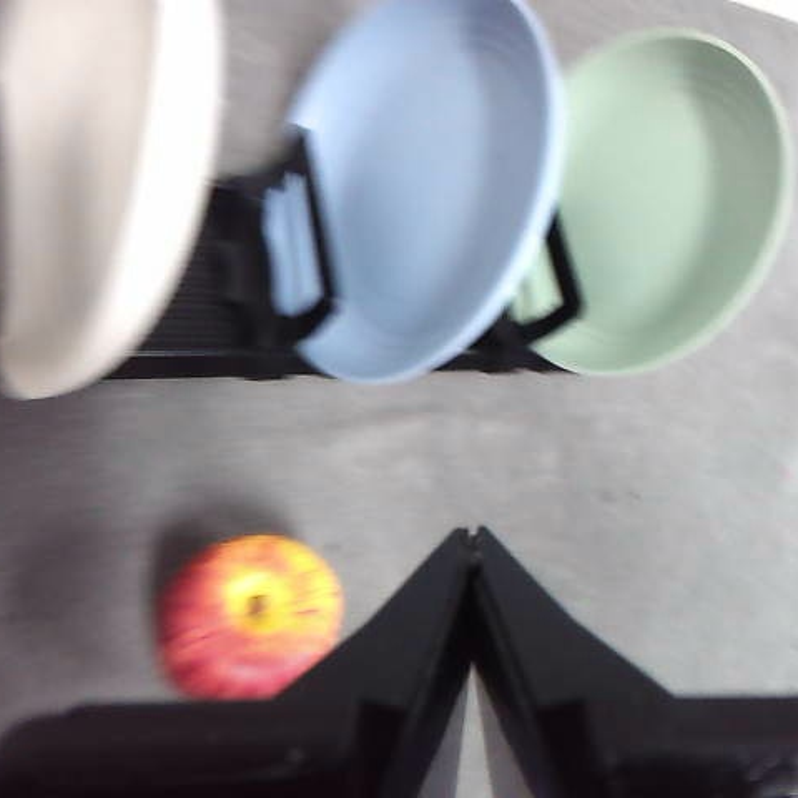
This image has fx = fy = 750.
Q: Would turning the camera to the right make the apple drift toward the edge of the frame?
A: yes
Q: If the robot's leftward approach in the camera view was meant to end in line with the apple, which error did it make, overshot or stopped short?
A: stopped short
